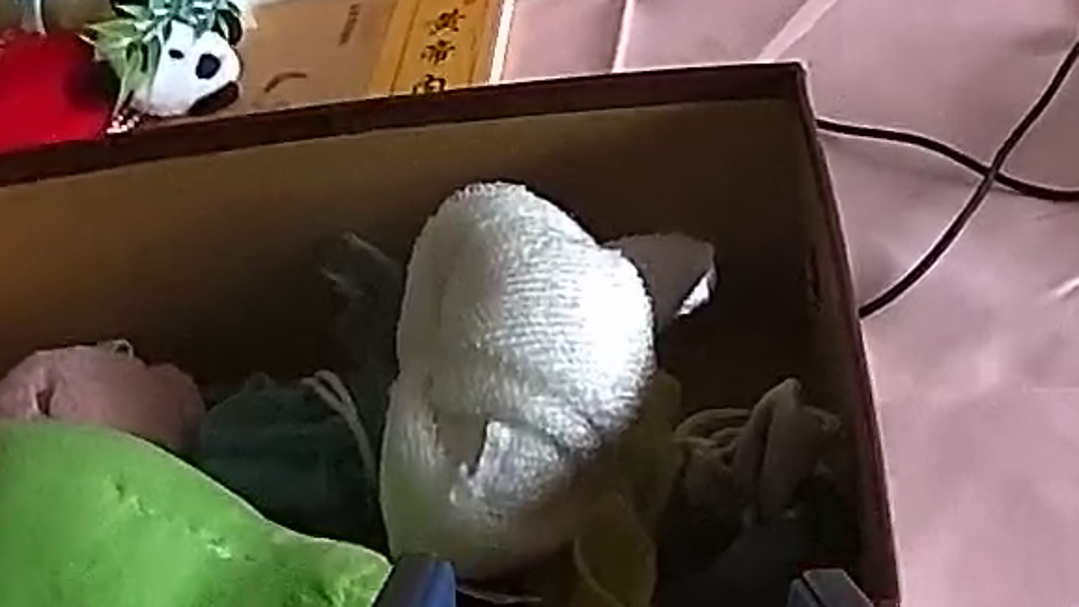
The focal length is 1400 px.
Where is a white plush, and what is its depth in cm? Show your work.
Location: (525, 327)
Edges: (482, 578), (551, 203)
Span in the image = √((551 − 482)² + (578 − 203)²) = 381 px
True span ≈ 9.3 cm
Distance from the camera = focal length × true span / span in the image = 1400 × 9.3 / 381 = 34.2 cm
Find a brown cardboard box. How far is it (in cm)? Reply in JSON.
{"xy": [172, 236], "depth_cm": 44.2}
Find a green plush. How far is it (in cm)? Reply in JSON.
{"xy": [58, 555], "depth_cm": 28.2}
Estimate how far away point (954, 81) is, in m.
0.58
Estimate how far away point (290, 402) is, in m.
0.41
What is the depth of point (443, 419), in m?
0.33
